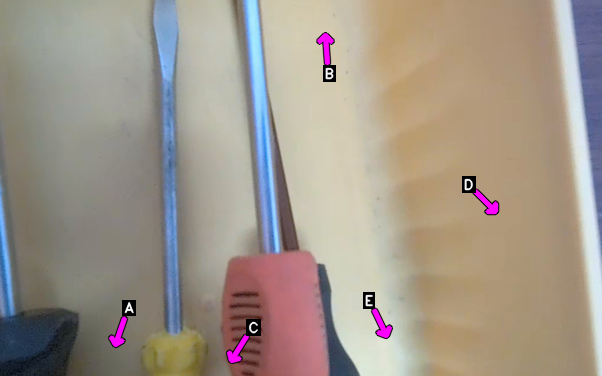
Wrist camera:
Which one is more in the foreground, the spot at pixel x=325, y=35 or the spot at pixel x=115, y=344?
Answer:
spot at pixel x=115, y=344
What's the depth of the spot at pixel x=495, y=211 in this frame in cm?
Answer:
11.1
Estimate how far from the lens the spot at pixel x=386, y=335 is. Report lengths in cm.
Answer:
14.2
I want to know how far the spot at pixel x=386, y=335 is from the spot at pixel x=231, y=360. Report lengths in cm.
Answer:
7.9
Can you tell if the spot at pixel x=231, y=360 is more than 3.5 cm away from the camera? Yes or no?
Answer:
yes
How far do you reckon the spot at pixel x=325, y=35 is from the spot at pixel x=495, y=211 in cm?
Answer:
7.8
